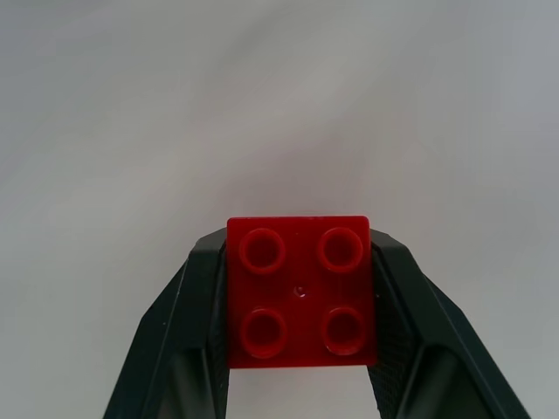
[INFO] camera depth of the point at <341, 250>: 75mm.
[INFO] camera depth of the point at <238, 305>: 72mm.
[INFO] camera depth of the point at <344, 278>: 73mm.
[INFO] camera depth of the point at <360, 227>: 75mm.
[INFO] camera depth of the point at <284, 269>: 73mm.
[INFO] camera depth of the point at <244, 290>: 73mm.
